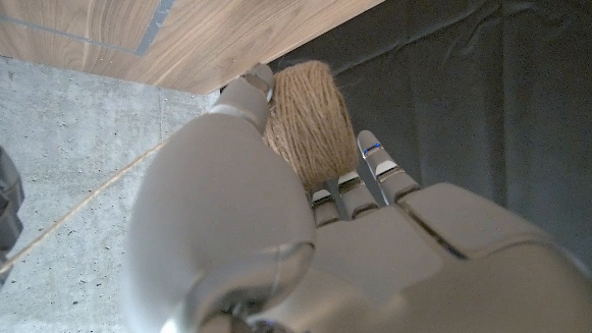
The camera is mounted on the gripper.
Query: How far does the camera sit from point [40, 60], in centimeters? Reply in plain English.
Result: Its depth is about 56.9 cm.
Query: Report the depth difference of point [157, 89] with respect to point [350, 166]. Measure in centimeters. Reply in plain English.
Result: Around 65.0 cm deeper.
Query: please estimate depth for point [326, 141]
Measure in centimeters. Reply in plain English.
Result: Estimated at 11.8 cm.
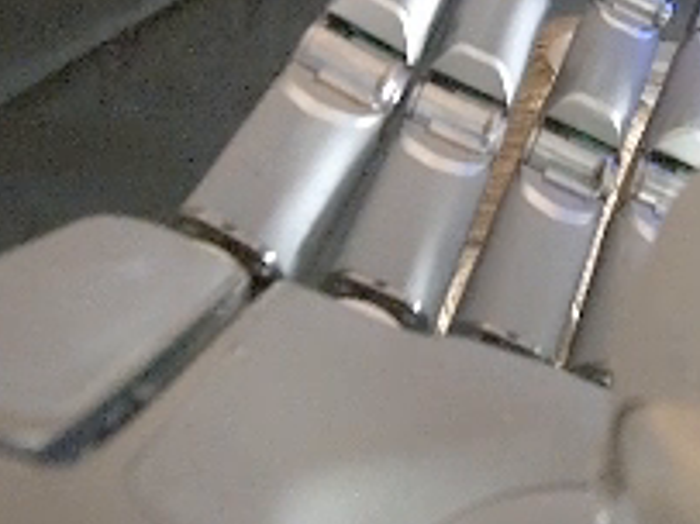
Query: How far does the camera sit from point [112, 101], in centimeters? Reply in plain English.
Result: Its depth is about 51.0 cm.
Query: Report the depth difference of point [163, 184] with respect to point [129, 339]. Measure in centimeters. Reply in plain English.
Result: Around 44.2 cm deeper.
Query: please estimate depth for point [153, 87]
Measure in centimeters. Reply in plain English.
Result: Estimated at 51.0 cm.
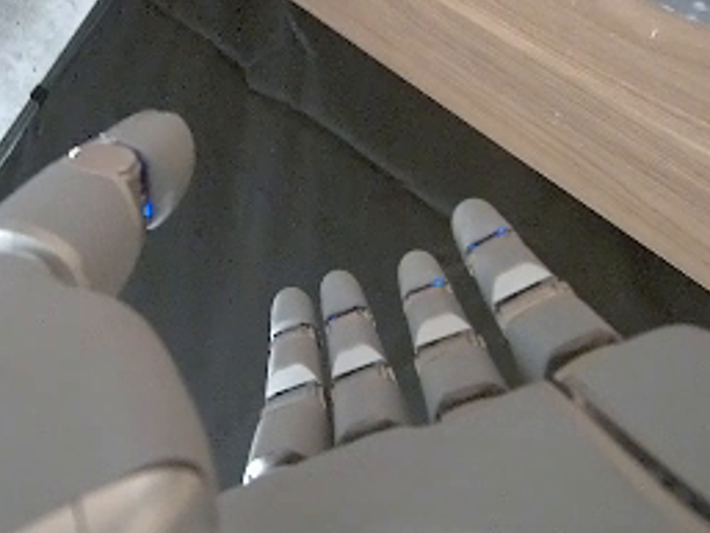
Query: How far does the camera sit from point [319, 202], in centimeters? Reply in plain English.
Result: Its depth is about 63.1 cm.
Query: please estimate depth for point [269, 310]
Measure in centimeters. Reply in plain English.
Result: Estimated at 60.8 cm.
